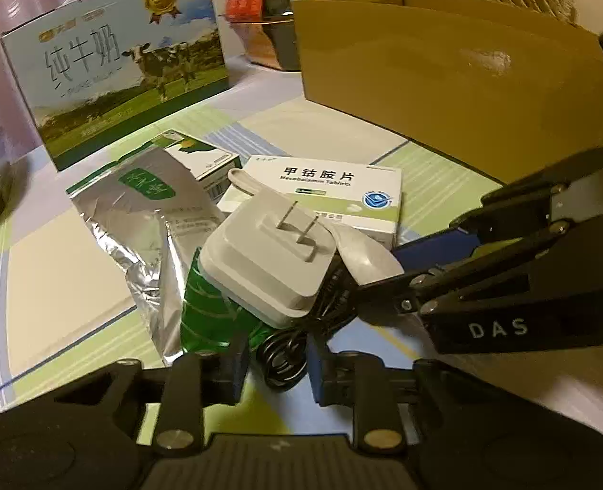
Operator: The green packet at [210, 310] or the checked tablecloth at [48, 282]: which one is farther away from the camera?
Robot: the checked tablecloth
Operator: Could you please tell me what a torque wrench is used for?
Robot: It is used to tighten a bolt or nut to a specific, controlled torque.
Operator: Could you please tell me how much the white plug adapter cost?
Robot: Sorry, the photo can't show that.
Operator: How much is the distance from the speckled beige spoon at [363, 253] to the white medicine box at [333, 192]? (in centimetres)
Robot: 6.0 cm
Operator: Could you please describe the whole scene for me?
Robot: A small pile of household items sits on a table with a checked, pastel-coloured covering, including a white plug adapter, a white spoon, a coiled black cable, a foil packet and a tablet box. A carton with a cow on it and a brown cardboard box stand behind them. Black robotic gripper parts reach in from the bottom and the right.
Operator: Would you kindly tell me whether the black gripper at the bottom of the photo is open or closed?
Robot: The gripper is open, with a gap between its two fingers.
